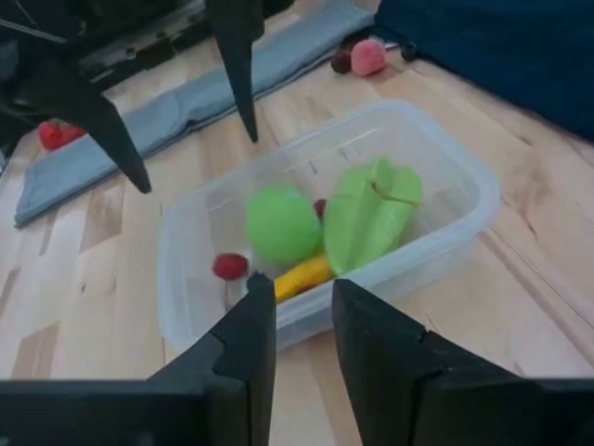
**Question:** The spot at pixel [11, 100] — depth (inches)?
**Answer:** 7.8 inches.

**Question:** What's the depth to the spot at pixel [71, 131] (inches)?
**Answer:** 21.1 inches.

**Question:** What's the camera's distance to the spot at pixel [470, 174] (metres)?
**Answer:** 0.195 metres.

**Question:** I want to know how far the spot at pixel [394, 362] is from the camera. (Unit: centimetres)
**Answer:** 6.9 centimetres.

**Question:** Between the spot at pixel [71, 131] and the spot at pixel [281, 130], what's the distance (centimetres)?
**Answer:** 34.3 centimetres.

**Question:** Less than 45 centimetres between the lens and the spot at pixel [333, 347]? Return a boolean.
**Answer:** True

